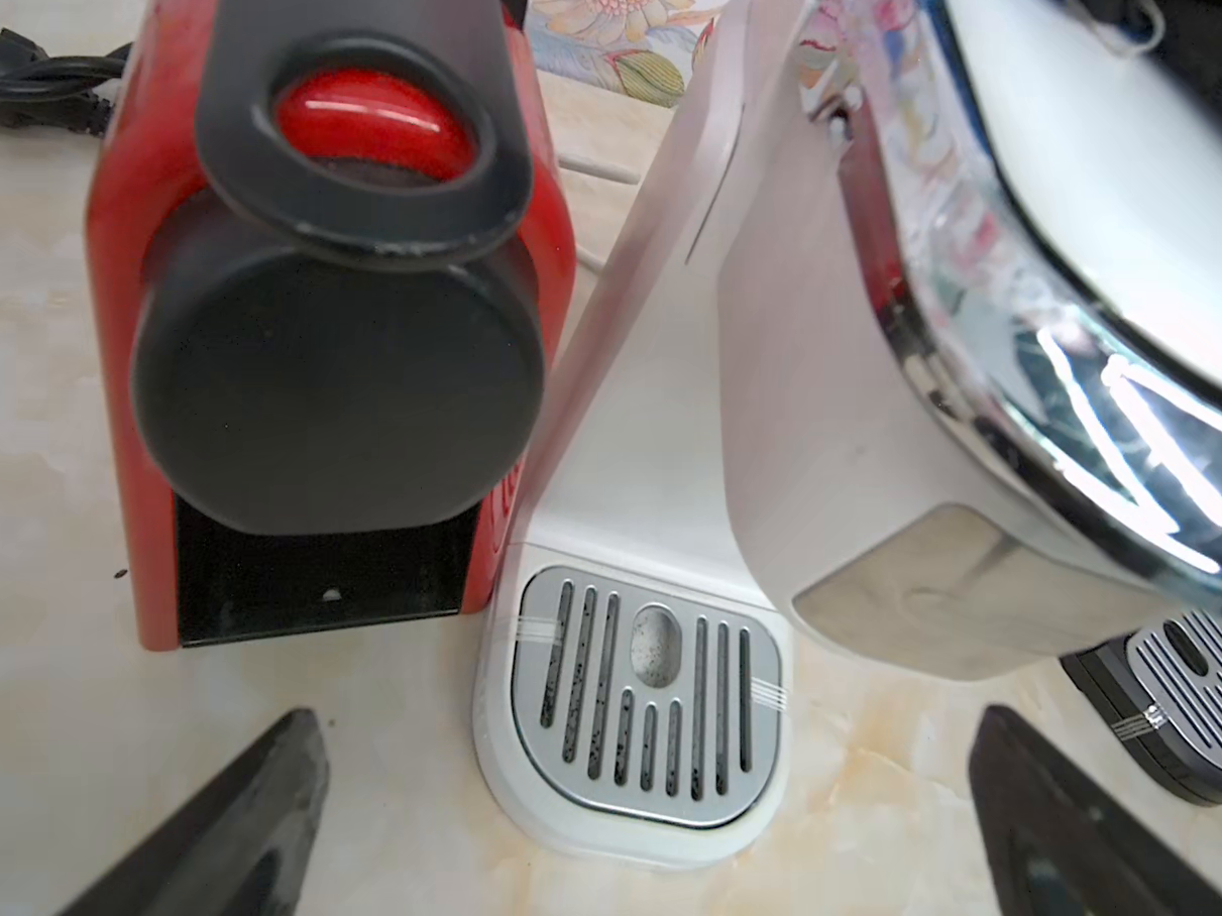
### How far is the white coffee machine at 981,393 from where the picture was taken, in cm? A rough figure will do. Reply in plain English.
From the viewpoint of this photo, the white coffee machine at 981,393 is 7 centimeters away.

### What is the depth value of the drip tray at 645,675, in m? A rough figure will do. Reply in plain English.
The drip tray at 645,675 lies at roughly 0.25 meters from the camera.

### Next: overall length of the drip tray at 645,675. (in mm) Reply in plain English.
End to end, the drip tray at 645,675 spans about 99 millimeters.

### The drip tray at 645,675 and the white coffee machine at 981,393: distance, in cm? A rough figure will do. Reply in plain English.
The 3D distance between the drip tray at 645,675 and the white coffee machine at 981,393 comes to 21 centimeters.

